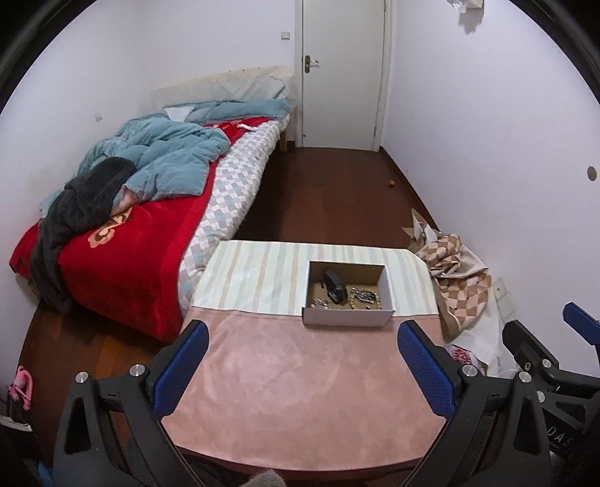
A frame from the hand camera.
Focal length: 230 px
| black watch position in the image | (333, 287) |
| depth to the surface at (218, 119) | 1589 millimetres |
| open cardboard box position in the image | (346, 318) |
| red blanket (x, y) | (123, 248) |
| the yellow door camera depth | yellow door not visible |
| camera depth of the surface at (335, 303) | 496 millimetres |
